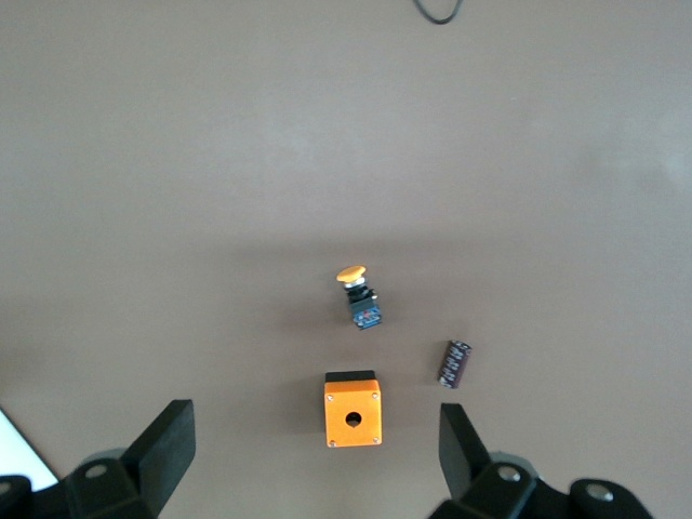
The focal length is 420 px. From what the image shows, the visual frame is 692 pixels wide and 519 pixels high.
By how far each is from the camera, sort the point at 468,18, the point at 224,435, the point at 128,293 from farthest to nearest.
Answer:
the point at 224,435 > the point at 128,293 > the point at 468,18

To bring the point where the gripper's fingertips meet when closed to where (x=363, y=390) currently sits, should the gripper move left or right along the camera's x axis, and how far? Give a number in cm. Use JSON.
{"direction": "right", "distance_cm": 3.0}

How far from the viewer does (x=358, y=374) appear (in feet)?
1.941

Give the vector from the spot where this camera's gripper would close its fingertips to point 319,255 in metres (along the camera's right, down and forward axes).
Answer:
(-0.029, -0.067, 0.403)

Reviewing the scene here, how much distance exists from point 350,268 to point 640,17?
1.609 ft

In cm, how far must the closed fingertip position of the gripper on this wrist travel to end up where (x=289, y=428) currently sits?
48.9

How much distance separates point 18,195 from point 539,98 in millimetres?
686

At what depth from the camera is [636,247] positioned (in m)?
0.583

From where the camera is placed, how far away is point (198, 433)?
605 millimetres

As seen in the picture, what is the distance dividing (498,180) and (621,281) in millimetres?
235

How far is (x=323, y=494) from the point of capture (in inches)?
24.89

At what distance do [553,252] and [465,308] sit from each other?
144 mm

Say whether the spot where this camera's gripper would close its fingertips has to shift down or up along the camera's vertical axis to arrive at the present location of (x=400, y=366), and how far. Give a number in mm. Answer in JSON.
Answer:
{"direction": "down", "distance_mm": 91}

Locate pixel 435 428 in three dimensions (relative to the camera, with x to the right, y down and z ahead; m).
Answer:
(0.129, 0.249, 0.620)

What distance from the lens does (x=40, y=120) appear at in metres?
0.520

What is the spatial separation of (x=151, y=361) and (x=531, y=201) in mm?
569

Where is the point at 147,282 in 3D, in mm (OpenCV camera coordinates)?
(-272, 29, 563)

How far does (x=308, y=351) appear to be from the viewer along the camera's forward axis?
1.938 ft

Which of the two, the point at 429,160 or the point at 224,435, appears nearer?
the point at 429,160

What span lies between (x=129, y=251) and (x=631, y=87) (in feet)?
2.291

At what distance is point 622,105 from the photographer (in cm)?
54.7

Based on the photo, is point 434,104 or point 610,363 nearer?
point 434,104

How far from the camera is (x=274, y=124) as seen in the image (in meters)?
0.533

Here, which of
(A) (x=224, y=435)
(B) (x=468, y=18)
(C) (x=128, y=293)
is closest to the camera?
(B) (x=468, y=18)

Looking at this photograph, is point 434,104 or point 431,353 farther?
point 431,353

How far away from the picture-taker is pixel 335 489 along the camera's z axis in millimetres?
631

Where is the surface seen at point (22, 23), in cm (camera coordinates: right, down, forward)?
(-39.2, -28.6, 50.0)
